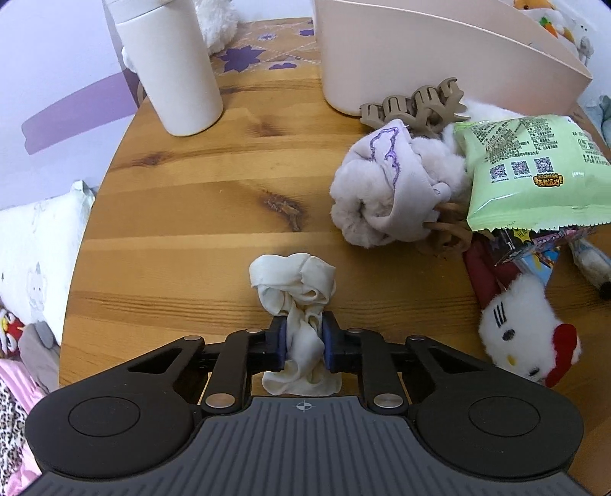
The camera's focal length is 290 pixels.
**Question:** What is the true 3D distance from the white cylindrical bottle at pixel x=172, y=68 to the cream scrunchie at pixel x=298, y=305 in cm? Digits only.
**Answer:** 19.5

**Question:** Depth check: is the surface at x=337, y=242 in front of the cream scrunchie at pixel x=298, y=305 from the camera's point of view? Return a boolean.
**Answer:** False

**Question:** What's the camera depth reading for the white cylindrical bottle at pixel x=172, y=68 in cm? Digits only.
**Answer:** 16.6

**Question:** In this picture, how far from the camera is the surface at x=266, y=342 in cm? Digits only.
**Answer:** 10.2

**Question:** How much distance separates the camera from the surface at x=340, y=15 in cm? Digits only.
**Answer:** 13.8

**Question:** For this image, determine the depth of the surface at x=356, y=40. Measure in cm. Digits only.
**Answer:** 15.5

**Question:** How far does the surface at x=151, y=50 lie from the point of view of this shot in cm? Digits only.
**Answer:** 14.2

